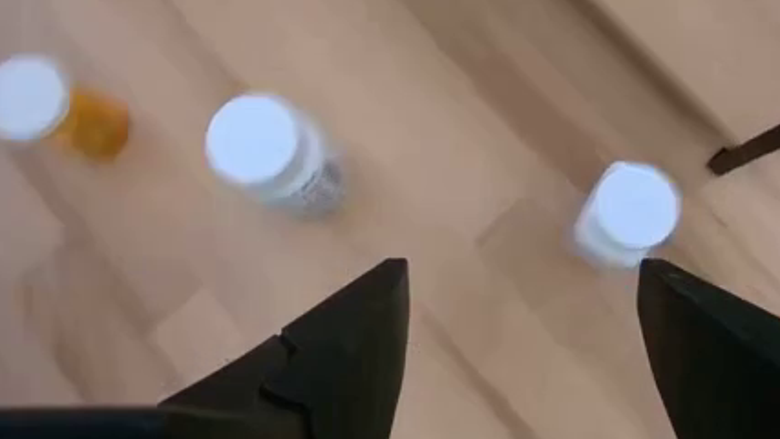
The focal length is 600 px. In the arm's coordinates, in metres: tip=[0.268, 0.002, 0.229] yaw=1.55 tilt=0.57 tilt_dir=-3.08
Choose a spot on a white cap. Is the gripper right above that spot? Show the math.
White cap: at (22, 105)
Where the gripper would land: (514, 295)
Error right in the picture ≈ -0.256 m
Error up in the picture ≈ 0.097 m
Picture right, in the arm's axes = (cos(yaw), sin(yaw)) = (cos(1.55), sin(1.55)) = (0.021, 1.000)
Picture up, in the arm's axes = (-sin(yaw), cos(yaw)) = (-1.000, 0.021)
Move = error right * picture right + error up * picture up = -0.256 * (0.021, 1.000) + 0.097 * (-1.000, 0.021) = (-0.102, -0.254) m
New position = tip + move = (0.268, 0.002) + (-0.102, -0.254) = (0.166, -0.252) m
Length of the move = sqrt((-0.102)^2 + (-0.254)^2) = 0.274 m
Lined up (within 0.02 m)? 0.274 >= 0.02, so no
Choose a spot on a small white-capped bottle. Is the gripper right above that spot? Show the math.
Small white-capped bottle: at (269, 154)
Where the gripper would land: (514, 295)
Error right in the picture ≈ -0.112 m
Error up in the picture ≈ 0.063 m
Picture right, in the arm's axes = (cos(yaw), sin(yaw)) = (cos(1.55), sin(1.55)) = (0.021, 1.000)
Picture up, in the arm's axes = (-sin(yaw), cos(yaw)) = (-1.000, 0.021)
Move = error right * picture right + error up * picture up = -0.112 * (0.021, 1.000) + 0.063 * (-1.000, 0.021) = (-0.065, -0.111) m
New position = tip + move = (0.268, 0.002) + (-0.065, -0.111) = (0.203, -0.109) m
Length of the move = sqrt((-0.065)^2 + (-0.111)^2) = 0.129 m
Lined up (within 0.02 m)? 0.129 >= 0.02, so no
